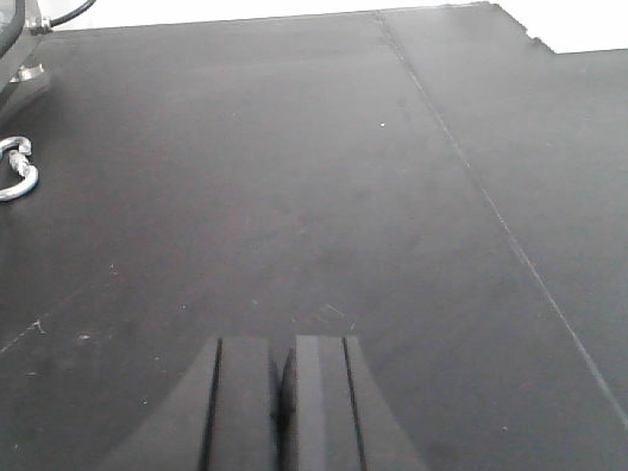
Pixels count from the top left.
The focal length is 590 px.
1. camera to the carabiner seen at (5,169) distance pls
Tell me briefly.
About 0.453 m from the camera.
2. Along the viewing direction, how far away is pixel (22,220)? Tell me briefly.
0.402 m.
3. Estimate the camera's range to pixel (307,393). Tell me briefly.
0.094 m from the camera.
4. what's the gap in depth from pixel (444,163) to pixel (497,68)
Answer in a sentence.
That's about 0.152 m.
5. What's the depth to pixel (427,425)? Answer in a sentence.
That's 0.270 m.
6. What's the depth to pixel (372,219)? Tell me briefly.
Close to 0.398 m.
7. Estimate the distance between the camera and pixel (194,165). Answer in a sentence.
Its depth is about 0.463 m.
